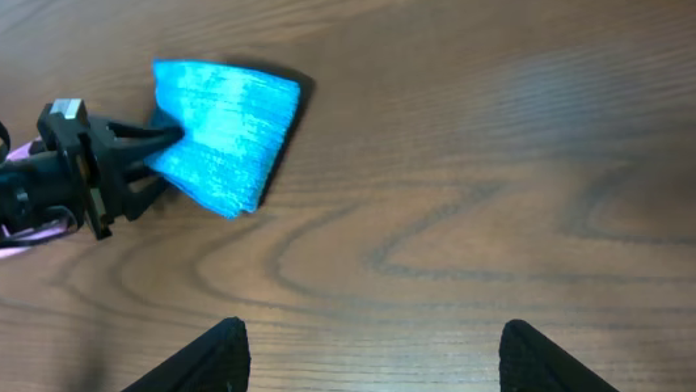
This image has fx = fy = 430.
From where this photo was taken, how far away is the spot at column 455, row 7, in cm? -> approx. 34.1 cm
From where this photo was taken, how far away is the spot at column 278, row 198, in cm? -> approx. 37.7 cm
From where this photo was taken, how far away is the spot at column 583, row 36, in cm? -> approx. 28.5 cm
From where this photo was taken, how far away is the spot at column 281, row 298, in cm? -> approx. 34.9 cm
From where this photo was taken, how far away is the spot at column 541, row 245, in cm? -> approx. 26.5 cm
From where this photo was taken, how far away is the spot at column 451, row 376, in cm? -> approx. 27.1 cm
